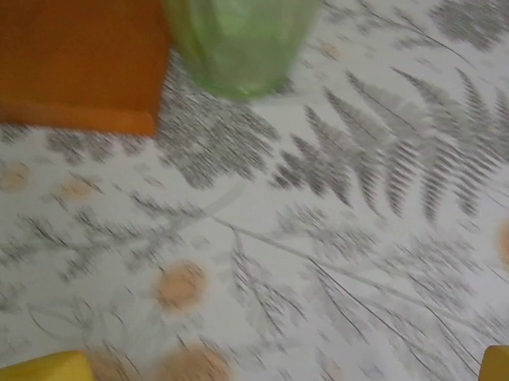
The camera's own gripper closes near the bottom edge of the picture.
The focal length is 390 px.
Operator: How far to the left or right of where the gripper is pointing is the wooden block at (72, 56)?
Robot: 10.1 cm to the left, roughly.
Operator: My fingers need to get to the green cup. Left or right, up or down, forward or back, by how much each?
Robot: 1.8 cm to the left, 7.5 cm up and 11.0 cm forward to reach the green cup.
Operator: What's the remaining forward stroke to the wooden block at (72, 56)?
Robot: Roughly 13.3 cm ahead of the tips.
